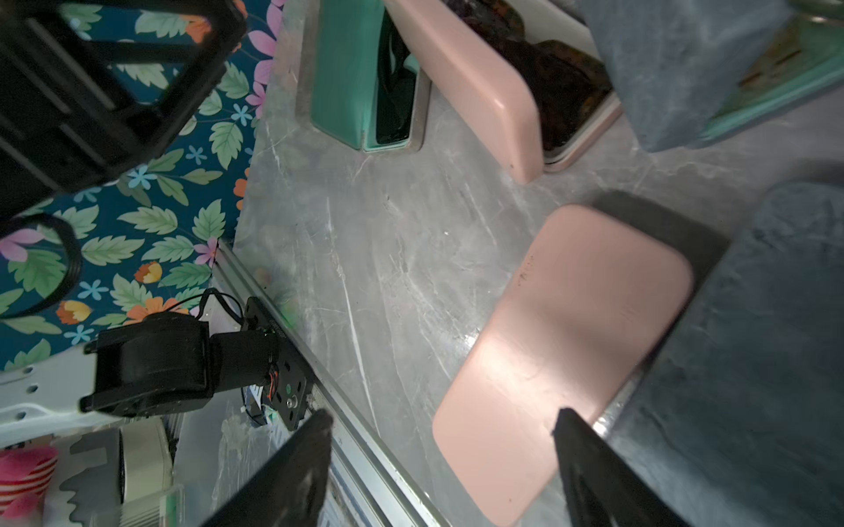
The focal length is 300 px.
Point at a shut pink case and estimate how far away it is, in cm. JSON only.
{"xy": [561, 355], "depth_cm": 14.4}
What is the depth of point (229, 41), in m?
0.13
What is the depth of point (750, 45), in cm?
8.3
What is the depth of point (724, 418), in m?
0.11
